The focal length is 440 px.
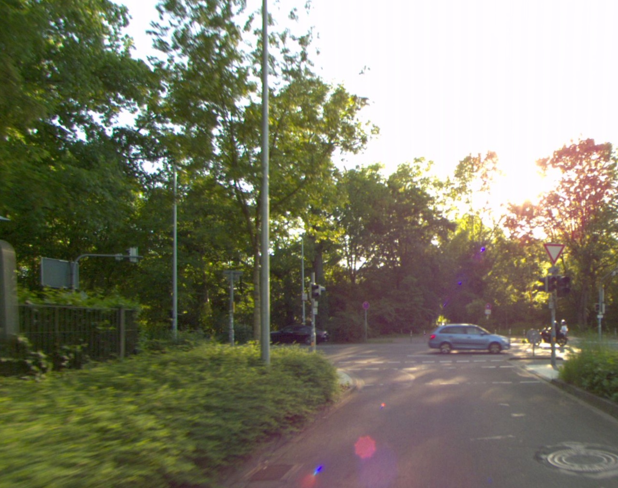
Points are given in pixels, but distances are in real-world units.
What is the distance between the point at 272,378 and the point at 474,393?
17.2 ft

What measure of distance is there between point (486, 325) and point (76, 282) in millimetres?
33731

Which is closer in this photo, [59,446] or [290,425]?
[59,446]

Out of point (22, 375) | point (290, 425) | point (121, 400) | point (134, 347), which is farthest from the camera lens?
point (134, 347)

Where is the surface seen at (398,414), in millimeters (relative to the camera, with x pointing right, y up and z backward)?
(1633, -3175, -7839)

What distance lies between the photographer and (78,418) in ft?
15.2

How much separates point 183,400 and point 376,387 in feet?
23.4

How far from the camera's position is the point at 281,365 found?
26.8 ft

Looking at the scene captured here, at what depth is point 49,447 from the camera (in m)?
3.85

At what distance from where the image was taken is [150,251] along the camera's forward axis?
145 feet

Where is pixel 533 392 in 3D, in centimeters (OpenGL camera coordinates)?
(519, -340, -907)

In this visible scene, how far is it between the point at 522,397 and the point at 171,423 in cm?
726

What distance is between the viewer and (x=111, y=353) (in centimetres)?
1159

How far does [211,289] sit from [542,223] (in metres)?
36.6

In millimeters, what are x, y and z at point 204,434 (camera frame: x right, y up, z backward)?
(-959, -1812, -4367)

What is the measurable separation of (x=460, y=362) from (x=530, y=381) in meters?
7.00

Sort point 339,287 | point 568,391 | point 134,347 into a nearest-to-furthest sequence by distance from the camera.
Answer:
point 568,391 < point 134,347 < point 339,287

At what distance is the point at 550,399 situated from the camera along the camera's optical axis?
812 cm

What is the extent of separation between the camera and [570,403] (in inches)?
299

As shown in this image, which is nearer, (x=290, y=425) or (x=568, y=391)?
(x=290, y=425)

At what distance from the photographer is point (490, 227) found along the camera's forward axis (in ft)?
229

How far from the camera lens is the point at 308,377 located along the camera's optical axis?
8.11m

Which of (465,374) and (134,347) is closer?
(134,347)
